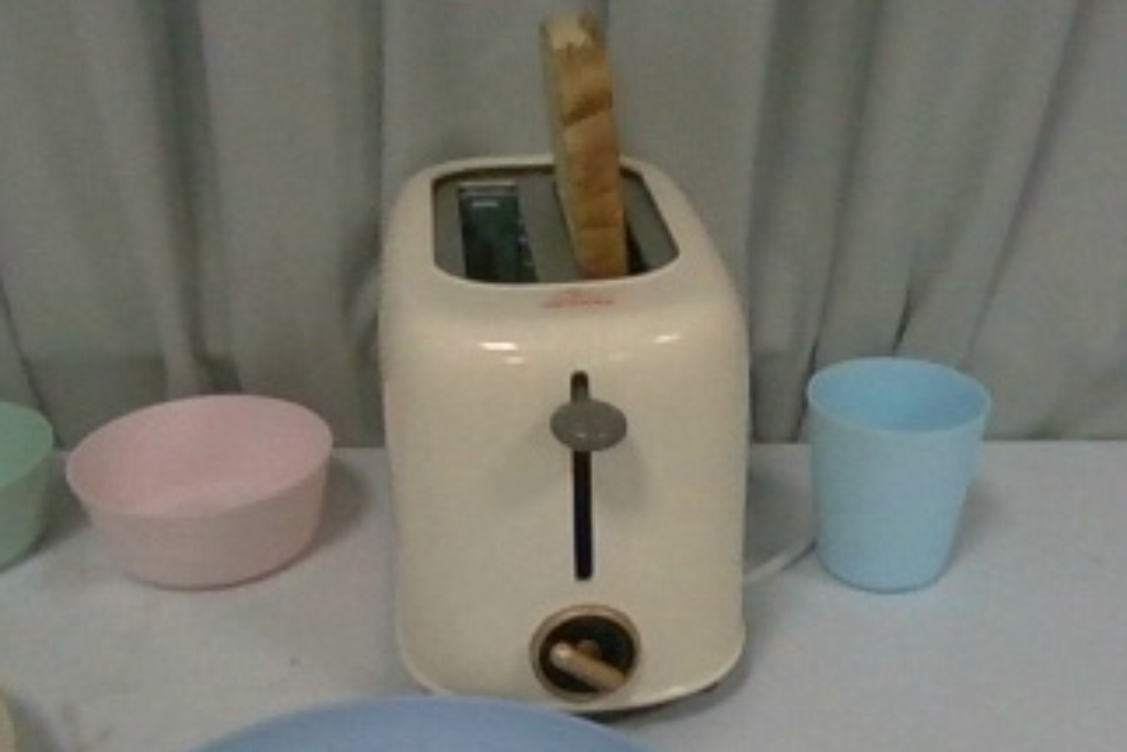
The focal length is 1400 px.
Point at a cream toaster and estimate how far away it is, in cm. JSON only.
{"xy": [568, 410], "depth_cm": 45.4}
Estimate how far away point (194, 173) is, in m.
0.649
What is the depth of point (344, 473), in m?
0.716
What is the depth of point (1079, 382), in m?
0.714
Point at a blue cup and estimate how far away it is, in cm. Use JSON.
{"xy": [911, 498], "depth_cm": 58.8}
